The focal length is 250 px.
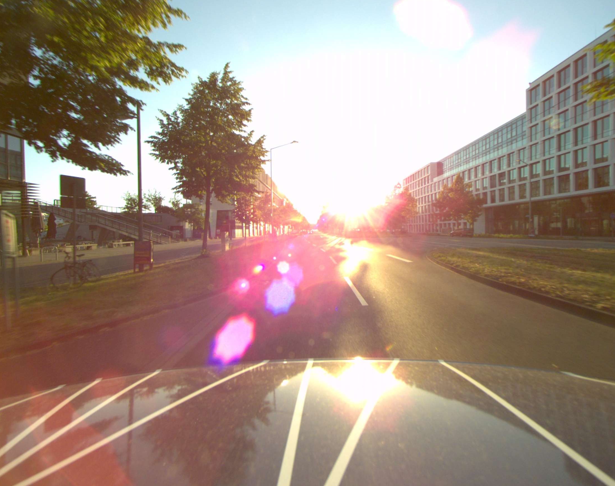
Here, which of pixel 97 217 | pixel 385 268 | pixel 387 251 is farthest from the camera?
pixel 97 217

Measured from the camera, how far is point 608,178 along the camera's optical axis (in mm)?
33705

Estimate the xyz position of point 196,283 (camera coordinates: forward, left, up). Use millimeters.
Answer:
(7633, 3272, -1178)

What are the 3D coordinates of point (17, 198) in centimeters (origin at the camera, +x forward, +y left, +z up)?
(1624, 1834, 284)

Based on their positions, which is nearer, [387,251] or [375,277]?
[375,277]

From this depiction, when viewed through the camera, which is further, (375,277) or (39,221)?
(39,221)

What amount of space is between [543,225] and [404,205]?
25.1 meters

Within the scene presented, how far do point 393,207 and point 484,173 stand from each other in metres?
27.9

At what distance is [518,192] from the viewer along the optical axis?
1927 inches

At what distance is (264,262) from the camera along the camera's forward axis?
11.9 m

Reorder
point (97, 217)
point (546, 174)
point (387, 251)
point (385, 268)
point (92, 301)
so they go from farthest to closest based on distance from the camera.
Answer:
1. point (546, 174)
2. point (97, 217)
3. point (387, 251)
4. point (385, 268)
5. point (92, 301)

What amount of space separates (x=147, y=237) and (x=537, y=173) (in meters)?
65.3

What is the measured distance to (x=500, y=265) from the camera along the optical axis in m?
8.46

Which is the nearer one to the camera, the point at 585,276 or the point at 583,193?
the point at 585,276

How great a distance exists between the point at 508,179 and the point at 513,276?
2337 inches

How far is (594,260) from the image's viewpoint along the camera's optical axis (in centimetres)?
993

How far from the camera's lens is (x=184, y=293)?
634cm

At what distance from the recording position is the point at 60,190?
23.6ft

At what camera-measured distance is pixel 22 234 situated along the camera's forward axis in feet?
55.5

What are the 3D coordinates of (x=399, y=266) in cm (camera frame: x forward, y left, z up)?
(1046, -380, -95)

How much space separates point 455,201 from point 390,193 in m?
11.5

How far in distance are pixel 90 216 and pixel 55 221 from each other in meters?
16.5

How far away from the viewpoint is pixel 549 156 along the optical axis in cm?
4200
